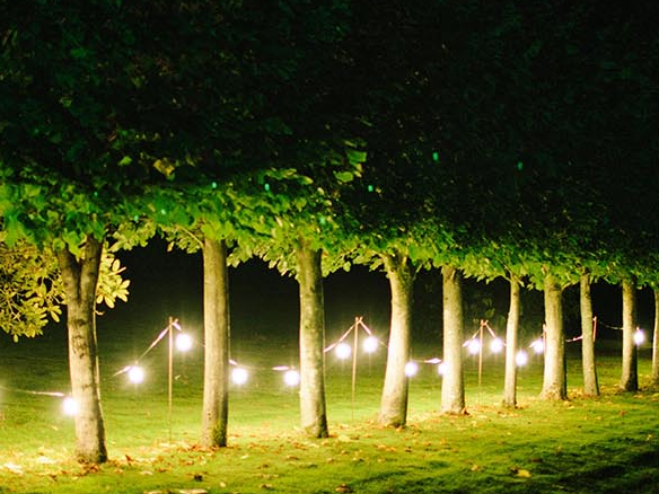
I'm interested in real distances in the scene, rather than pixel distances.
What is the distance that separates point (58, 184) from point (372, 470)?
688 centimetres

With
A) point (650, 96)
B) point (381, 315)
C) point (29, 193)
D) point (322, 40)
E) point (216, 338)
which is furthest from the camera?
point (381, 315)

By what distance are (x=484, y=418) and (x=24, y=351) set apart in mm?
20858

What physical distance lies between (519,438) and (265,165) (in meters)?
9.12

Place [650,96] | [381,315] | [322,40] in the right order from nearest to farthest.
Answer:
1. [322,40]
2. [650,96]
3. [381,315]

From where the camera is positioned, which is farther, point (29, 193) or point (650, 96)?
point (650, 96)

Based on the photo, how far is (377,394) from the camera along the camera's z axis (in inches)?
1258

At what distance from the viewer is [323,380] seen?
69.7 ft

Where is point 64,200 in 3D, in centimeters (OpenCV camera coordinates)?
(-294, -52, 1305)

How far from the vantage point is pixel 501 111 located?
74.9 ft

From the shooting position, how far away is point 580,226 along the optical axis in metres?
26.6

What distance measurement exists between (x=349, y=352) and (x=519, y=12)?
21.2 meters

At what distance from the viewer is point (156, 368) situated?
37859mm

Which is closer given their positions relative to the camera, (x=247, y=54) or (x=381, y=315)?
(x=247, y=54)

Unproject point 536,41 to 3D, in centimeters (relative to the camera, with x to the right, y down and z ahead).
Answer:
(452, -450, 2647)

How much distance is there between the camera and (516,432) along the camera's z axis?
22.7 metres

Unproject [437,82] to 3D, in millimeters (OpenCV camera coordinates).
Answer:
(1833, -2805, 20561)

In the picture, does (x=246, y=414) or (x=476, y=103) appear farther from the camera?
(x=246, y=414)

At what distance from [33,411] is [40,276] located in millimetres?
3653

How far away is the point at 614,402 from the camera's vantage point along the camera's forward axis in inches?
1195

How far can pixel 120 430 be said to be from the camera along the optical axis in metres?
22.7

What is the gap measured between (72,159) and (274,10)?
4.42 metres

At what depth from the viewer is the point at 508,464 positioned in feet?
61.4
